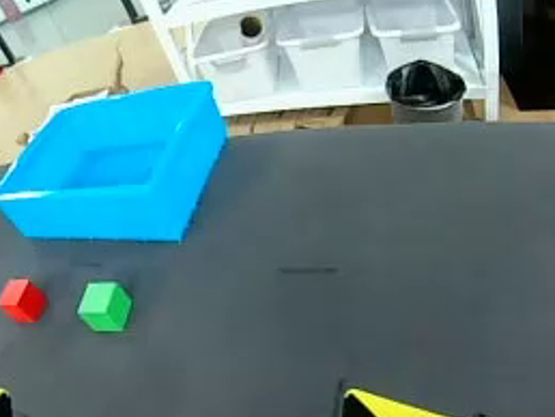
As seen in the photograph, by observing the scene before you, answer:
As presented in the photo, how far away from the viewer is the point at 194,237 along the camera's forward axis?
1.326ft

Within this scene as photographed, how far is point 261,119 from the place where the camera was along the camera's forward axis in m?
1.759

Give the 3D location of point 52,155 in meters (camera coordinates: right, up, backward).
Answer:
(-0.275, 0.069, -0.513)

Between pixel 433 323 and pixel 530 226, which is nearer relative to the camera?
pixel 433 323

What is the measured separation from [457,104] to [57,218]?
115.0 cm

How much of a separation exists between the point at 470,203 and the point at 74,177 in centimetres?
45.4

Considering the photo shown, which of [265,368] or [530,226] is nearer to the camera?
[265,368]

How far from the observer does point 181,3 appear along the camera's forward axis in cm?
146.5

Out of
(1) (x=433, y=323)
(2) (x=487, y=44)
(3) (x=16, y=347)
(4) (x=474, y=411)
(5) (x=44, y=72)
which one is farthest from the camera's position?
(5) (x=44, y=72)

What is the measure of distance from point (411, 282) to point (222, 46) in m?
1.519

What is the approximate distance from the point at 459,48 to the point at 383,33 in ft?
1.096

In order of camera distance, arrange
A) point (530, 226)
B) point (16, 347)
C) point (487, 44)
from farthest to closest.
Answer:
point (487, 44) > point (16, 347) > point (530, 226)

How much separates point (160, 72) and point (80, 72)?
851 millimetres

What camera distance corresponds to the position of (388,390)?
0.865 ft

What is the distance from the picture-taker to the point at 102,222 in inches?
16.12

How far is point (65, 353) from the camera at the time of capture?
13.43 inches

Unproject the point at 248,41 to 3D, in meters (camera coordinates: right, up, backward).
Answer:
(-0.086, 0.585, -1.524)

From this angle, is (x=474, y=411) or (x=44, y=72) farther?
(x=44, y=72)

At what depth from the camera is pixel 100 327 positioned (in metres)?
0.346

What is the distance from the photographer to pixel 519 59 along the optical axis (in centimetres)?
138.4

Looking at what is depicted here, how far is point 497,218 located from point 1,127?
3102 millimetres

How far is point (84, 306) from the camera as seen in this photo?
338 millimetres

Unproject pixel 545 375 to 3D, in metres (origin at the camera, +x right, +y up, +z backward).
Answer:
(0.174, -0.099, -0.238)
